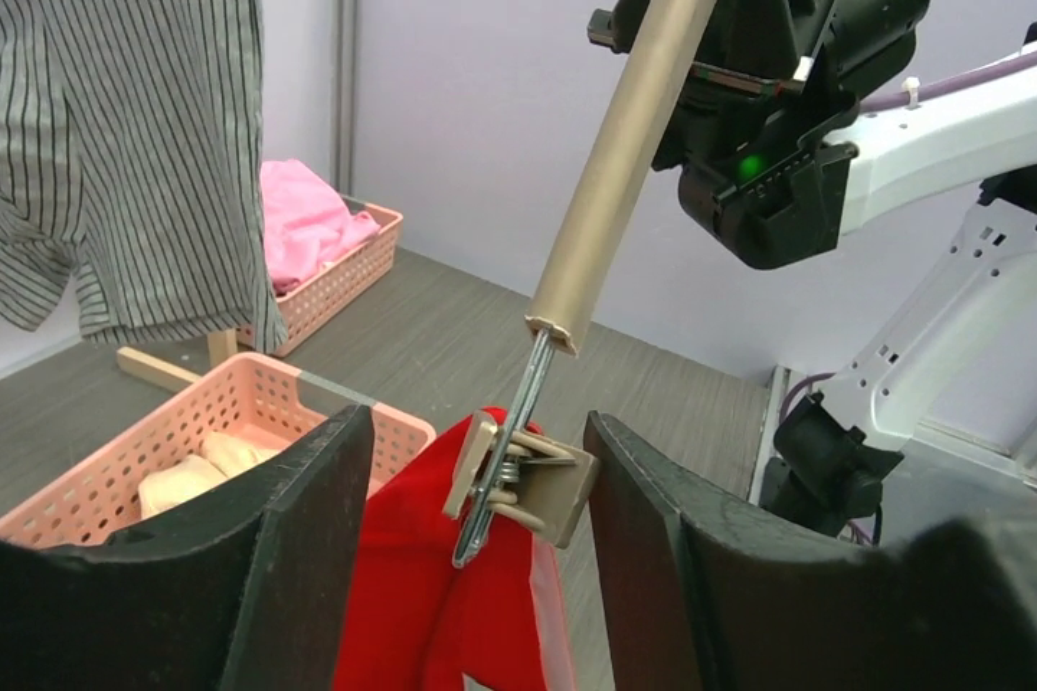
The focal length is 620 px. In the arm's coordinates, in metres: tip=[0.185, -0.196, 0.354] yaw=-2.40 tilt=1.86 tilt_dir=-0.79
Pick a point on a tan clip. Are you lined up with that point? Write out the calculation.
Tan clip: pixel (553, 468)
Going straight down, the gripper lands: below the image
Error right in the image ~ 0.016 m
Error up in the image ~ -0.021 m (as if seen from straight overhead; perspective puts the point's pixel above the landing spot)
Image right, in the arm's axes = (cos(yaw), sin(yaw)) = (cos(-2.40), sin(-2.40)) = (-0.737, -0.675)
Image up, in the arm's axes = (-sin(yaw), cos(yaw)) = (0.675, -0.737)
Move = error right * image right + error up * image up = 0.016 * (-0.737, -0.675) + (-0.021) * (0.675, -0.737) = (-0.026, 0.005) m
New position = tip + move = (0.185, -0.196) + (-0.026, 0.005) = (0.159, -0.191) m
Length of the move = sqrt((-0.026)**2 + 0.005**2) = 0.026 m
Lined up (within 0.02 m)? 0.026 >= 0.02, so no
